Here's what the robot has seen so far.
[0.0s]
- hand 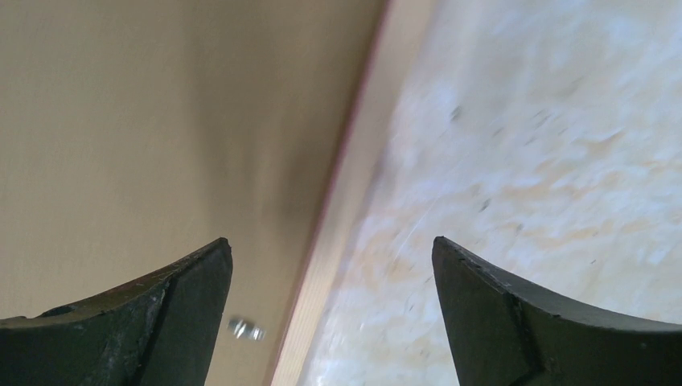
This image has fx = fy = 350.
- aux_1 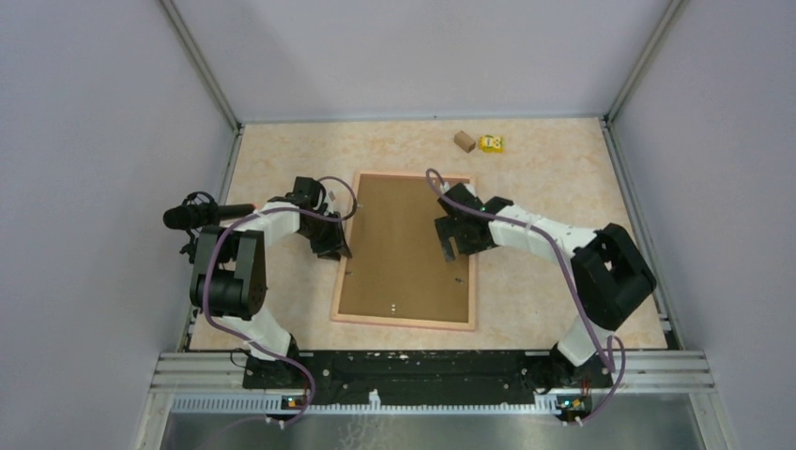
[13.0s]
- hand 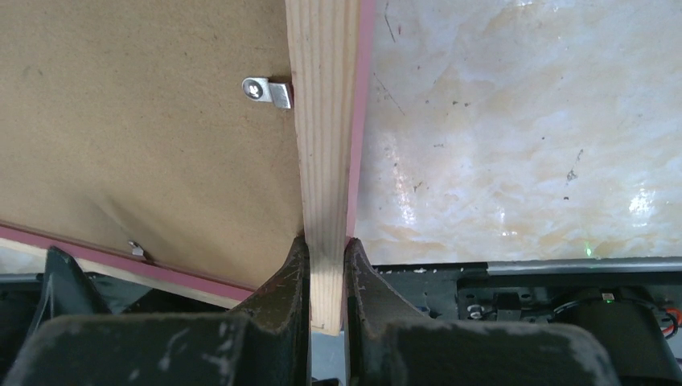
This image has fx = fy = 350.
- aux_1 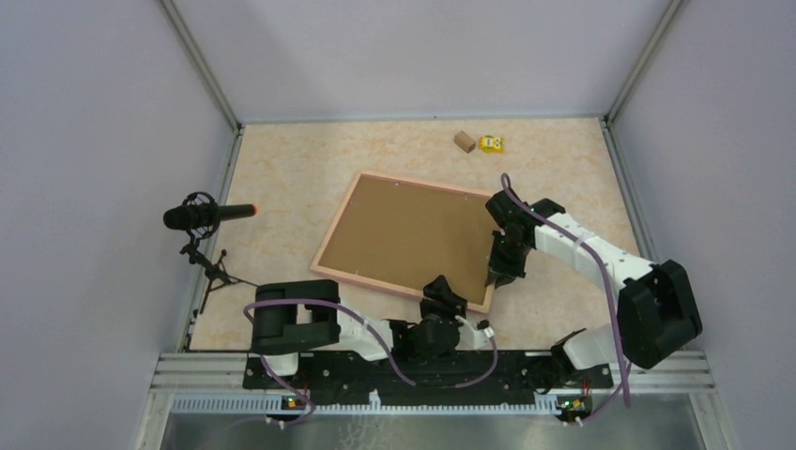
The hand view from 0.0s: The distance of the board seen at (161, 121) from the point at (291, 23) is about 7.3 cm.
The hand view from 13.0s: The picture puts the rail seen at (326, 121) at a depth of 9.4 cm.
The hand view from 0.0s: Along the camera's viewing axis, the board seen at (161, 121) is 15.7 cm out.
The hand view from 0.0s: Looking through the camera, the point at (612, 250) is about 22.0 cm away.
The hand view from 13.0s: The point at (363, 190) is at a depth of 21.5 cm.
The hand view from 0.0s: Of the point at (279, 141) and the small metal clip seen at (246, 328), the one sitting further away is the small metal clip seen at (246, 328).
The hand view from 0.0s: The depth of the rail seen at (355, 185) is 18.1 cm.
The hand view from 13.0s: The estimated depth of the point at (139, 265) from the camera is 23.8 cm.
